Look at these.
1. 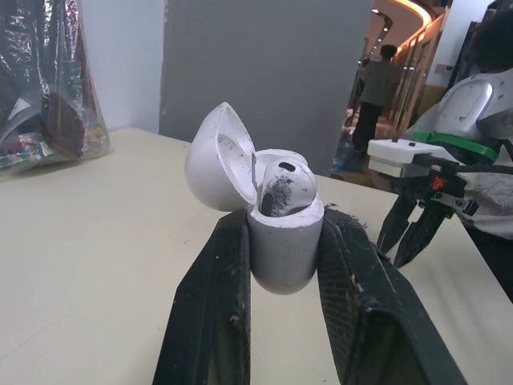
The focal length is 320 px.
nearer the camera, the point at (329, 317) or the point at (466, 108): point at (329, 317)
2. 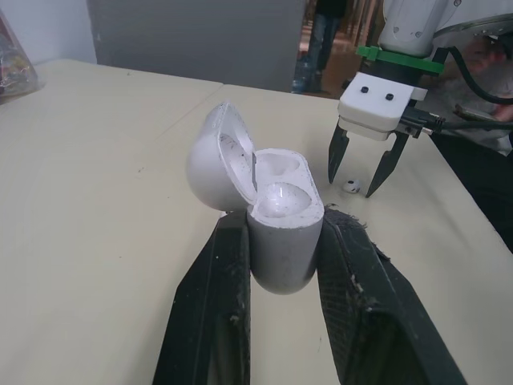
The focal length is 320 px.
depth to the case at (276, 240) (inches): 3
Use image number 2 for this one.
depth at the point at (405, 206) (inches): 13
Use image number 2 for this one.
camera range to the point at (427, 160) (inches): 17
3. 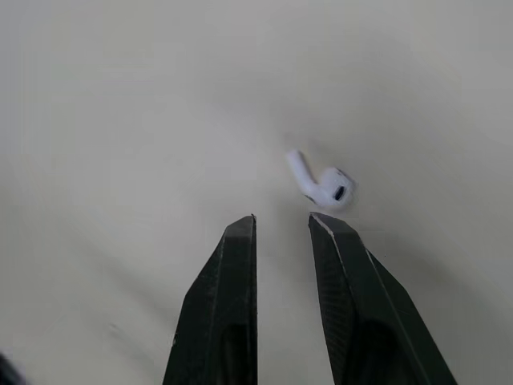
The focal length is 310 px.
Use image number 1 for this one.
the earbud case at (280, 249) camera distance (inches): 3
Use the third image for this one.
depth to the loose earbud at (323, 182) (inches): 5
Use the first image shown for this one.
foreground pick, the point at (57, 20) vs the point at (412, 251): point at (412, 251)
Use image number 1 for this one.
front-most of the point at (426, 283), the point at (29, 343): point at (29, 343)
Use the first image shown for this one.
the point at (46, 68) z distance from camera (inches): 18
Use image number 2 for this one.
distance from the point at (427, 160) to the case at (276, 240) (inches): 16
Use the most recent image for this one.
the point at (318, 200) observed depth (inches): 5
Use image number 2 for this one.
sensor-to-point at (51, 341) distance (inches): 7
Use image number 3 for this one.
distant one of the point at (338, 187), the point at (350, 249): point at (338, 187)
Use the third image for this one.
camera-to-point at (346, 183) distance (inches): 5
